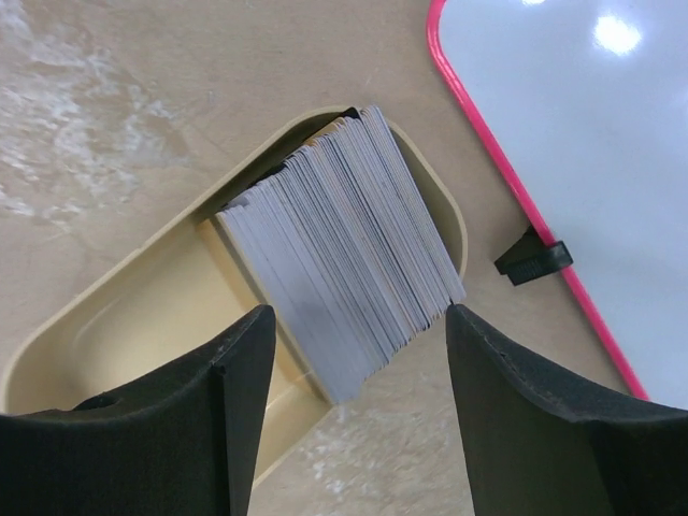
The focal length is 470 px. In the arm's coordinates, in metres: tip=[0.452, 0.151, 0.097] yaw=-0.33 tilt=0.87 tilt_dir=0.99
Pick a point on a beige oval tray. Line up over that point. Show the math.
Beige oval tray: at (180, 289)
Where the gripper would land: (344, 304)
Error right in the picture ≈ -0.061 m
Error up in the picture ≈ 0.001 m
Picture right, in the arm's axes = (cos(yaw), sin(yaw)) = (cos(-0.33), sin(-0.33)) = (0.946, -0.324)
Picture up, in the arm's axes = (-sin(yaw), cos(yaw)) = (0.324, 0.946)
Move = error right × picture right + error up × picture up = -0.061 × (0.946, -0.324) + 0.001 × (0.324, 0.946) = (-0.057, 0.021) m
Target = tip + move = (0.452, 0.151) + (-0.057, 0.021) = (0.395, 0.172) m
Distance to move = √((-0.057)² + 0.021²) = 0.061 m
Already lined up (within 0.02 m)? 0.061 ≥ 0.02, so no
